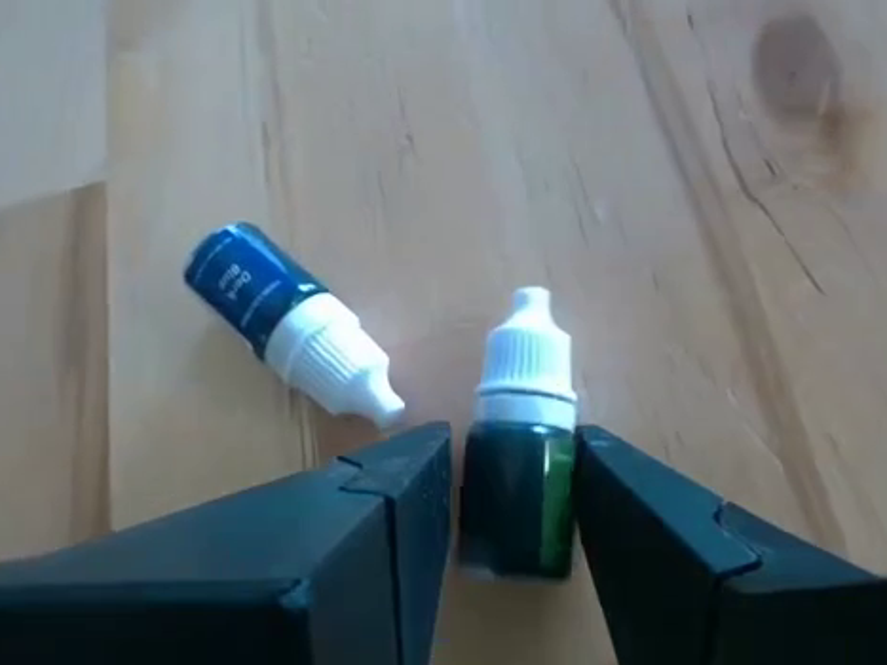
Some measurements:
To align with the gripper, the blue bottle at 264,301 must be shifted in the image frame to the right.
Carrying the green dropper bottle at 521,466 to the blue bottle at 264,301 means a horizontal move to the left in the frame.
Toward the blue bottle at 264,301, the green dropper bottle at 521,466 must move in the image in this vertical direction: up.
